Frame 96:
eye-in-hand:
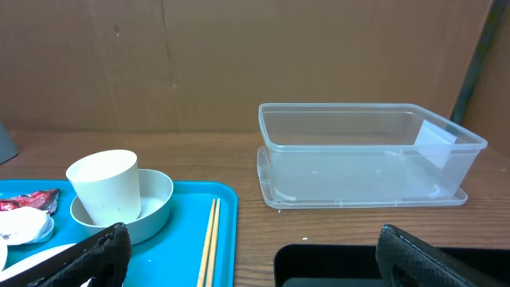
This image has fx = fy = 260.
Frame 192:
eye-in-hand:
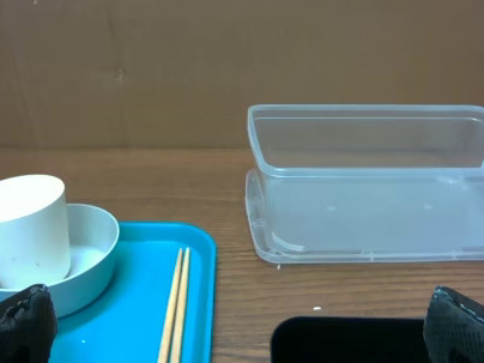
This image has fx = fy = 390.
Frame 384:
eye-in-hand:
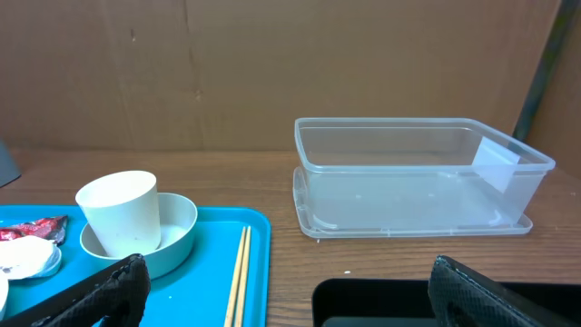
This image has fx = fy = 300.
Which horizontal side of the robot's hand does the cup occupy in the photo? Left.
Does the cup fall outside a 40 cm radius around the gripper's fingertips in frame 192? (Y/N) N.
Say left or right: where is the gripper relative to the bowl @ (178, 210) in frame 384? Right.
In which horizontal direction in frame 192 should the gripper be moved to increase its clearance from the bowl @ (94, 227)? Right.
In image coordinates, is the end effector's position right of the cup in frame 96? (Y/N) Y.
